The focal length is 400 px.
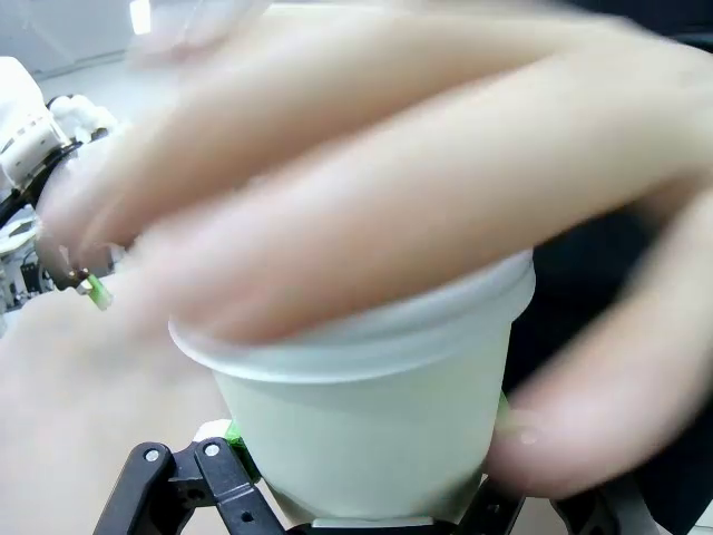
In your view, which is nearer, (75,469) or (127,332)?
(75,469)

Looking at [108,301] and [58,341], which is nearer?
[108,301]

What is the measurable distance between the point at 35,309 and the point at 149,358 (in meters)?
0.40

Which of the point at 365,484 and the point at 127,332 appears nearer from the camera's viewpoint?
the point at 365,484

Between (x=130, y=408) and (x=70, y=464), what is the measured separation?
0.308 feet

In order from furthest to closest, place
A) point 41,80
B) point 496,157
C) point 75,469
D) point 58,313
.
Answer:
1. point 41,80
2. point 58,313
3. point 75,469
4. point 496,157

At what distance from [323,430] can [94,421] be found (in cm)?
38.8

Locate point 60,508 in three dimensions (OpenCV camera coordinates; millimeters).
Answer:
(-241, 189, 224)

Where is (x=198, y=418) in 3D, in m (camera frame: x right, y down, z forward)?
(-0.147, 0.133, 0.343)

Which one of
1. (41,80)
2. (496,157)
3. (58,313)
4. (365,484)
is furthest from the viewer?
(41,80)

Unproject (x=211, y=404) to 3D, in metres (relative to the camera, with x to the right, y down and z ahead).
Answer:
(-0.142, 0.125, 0.364)

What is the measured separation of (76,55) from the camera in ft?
12.58

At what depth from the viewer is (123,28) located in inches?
136.69

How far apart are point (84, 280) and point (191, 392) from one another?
0.538 ft

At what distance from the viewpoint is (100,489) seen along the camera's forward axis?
0.827 feet

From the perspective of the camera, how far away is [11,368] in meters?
0.41

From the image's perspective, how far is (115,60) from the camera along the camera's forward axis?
4.67 m

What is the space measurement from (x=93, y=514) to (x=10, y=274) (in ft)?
7.28

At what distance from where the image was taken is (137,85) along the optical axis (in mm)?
4939

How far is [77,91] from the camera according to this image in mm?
4541

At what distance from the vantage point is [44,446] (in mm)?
288

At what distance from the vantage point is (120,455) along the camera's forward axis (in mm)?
291

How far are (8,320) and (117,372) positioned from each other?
1.91 metres
